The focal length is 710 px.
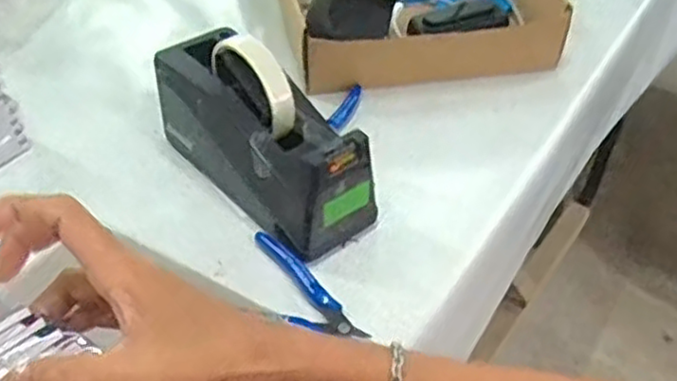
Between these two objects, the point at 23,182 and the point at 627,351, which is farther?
the point at 627,351

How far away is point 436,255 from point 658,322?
110.7 centimetres

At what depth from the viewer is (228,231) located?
0.551 meters

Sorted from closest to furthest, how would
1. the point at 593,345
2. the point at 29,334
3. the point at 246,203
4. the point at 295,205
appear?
1. the point at 29,334
2. the point at 295,205
3. the point at 246,203
4. the point at 593,345

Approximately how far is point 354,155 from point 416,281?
0.347 ft

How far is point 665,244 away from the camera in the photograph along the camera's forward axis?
1.576 meters

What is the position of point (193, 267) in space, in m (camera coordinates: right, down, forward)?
(-0.107, 0.057, 0.528)

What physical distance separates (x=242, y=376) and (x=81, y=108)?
1.377 feet

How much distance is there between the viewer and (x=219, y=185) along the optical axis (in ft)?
1.912

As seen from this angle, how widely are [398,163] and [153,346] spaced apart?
36.7cm

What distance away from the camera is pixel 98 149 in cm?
61.6

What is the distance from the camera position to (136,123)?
648 millimetres

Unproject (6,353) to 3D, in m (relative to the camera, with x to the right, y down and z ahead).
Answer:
(-0.147, 0.073, 0.316)

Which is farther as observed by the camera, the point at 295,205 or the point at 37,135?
the point at 37,135

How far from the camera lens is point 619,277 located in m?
1.507

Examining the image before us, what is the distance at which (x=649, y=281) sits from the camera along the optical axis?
1.510 m

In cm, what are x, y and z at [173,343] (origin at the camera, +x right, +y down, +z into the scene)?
(-7.2, 6.7, 31.2)

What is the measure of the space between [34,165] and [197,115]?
0.156 meters

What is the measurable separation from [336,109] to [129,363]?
0.420m

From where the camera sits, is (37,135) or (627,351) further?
(627,351)

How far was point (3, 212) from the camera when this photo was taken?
0.318 m

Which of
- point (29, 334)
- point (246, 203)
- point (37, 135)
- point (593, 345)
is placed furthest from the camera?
point (593, 345)

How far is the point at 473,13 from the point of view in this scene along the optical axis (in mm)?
759
